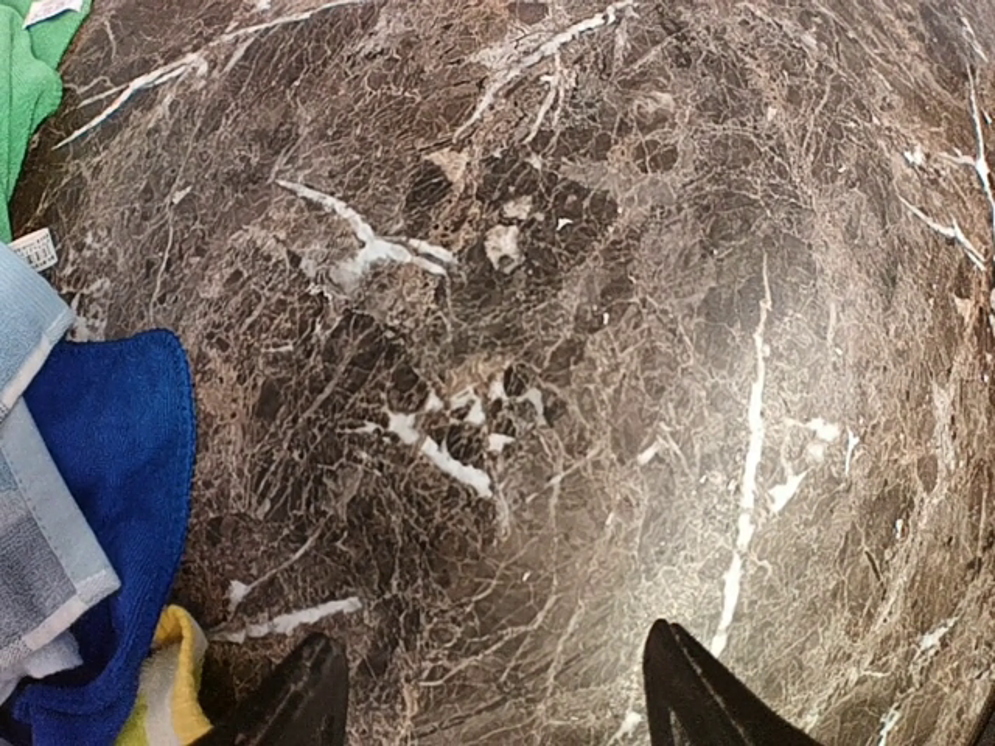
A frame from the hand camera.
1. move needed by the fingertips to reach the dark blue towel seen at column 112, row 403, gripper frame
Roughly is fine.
The displacement from the fingertips to the dark blue towel seen at column 112, row 403 in the end-effector frame is 129 mm to the left, 17 mm up and 70 mm forward.
